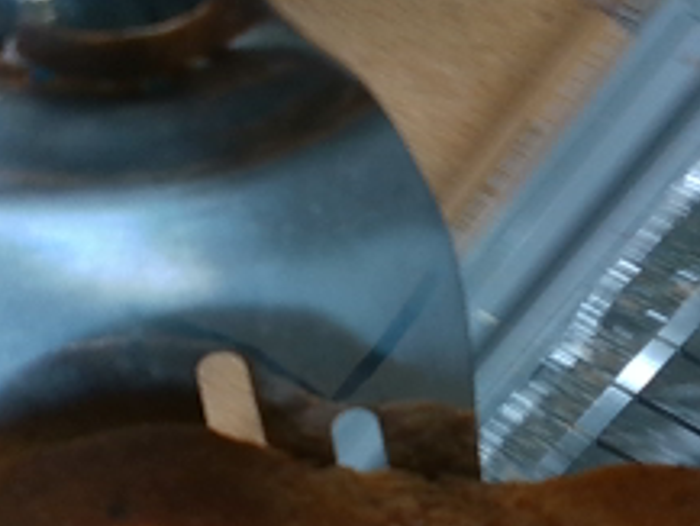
A string stretched from the rack at pixel (662, 263) to point (604, 224) would measure 2.1 cm.
The rack at pixel (662, 263) has a depth from the camera of 30.6 cm.
The estimated depth of point (569, 404) from the camera is 32.5 cm.
Seen from the camera, point (372, 37) lies at a depth of 35.3 cm.
Of point (562, 253) and point (420, 137), the lower depth value goes to point (562, 253).
In this image, the depth of point (559, 343) is roughly 32.1 cm.
